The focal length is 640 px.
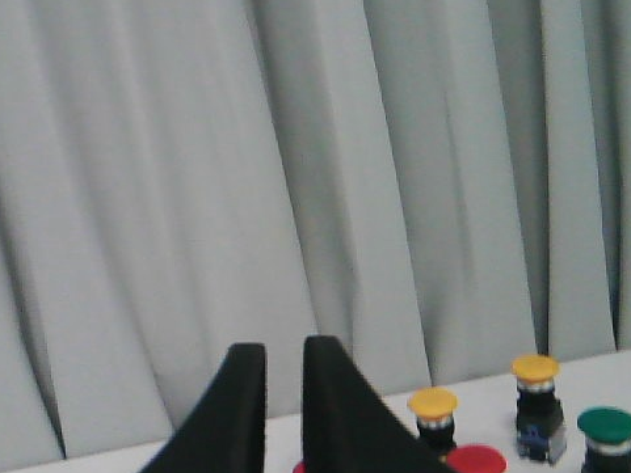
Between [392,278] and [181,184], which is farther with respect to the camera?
[392,278]

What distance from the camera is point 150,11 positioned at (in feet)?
1.888

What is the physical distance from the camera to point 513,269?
2.203 ft

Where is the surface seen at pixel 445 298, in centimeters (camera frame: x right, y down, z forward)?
(13.6, 6.4, 67.9)

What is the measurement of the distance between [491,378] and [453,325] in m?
0.068

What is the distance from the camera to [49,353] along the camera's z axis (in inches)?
24.88

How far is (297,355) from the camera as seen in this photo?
26.34 inches

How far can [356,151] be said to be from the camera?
60.7 centimetres

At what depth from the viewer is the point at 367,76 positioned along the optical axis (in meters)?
0.596

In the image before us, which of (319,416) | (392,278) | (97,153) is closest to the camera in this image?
(319,416)

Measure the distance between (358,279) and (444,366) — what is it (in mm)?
145

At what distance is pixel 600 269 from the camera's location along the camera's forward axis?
2.222 feet

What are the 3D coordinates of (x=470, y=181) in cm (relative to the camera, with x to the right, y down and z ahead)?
(15.1, -5.4, 63.3)

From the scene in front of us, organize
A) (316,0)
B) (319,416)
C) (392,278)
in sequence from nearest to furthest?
(319,416)
(316,0)
(392,278)

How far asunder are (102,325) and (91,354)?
0.033 m

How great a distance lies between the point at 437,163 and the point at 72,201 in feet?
1.150

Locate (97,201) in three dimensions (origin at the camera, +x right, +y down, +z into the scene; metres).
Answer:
(-0.208, -0.034, 0.611)

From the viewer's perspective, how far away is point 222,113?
593 mm

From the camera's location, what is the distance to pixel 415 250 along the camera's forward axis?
0.678 m

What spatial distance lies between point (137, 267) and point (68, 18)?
9.51 inches

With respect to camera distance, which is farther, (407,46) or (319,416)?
(407,46)

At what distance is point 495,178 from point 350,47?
19.3cm

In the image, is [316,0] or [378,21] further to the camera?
[378,21]
